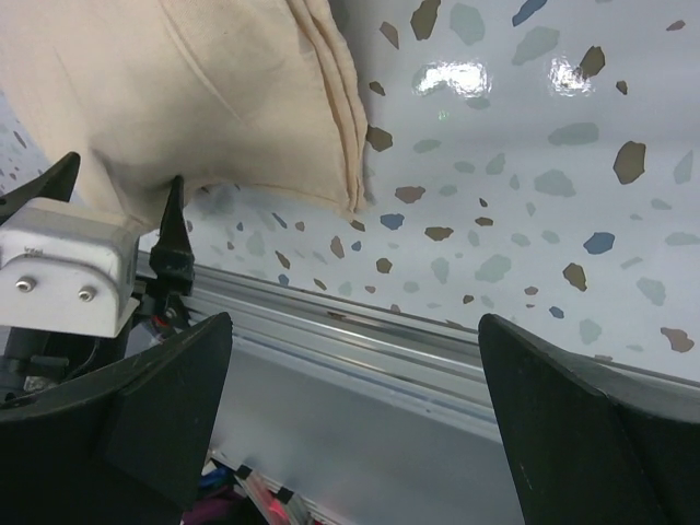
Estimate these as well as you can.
In this image, the depth of point <592, 295> is roughly 24.3 centimetres.
In this image, the depth of point <259, 389> is roughly 58.2 centimetres.
In this image, the depth of point <163, 47> is roughly 21.2 centimetres.
In this image, the depth of point <411, 113> is roughly 23.0 centimetres.
In this image, the depth of point <427, 226> is roughly 27.3 centimetres.
In this image, the depth of point <423, 396> is roughly 39.0 centimetres.
